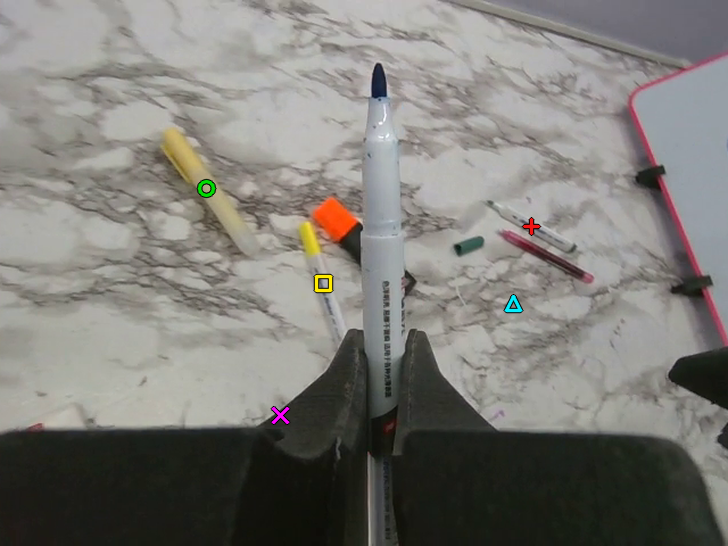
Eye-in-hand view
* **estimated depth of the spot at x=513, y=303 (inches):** 18.4
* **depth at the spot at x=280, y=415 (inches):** 3.4
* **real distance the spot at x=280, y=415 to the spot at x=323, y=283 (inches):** 12.5
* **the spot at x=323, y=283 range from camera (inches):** 15.9
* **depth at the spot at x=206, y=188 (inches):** 15.4
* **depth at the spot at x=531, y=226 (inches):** 19.9
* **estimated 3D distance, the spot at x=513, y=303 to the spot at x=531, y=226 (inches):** 3.7
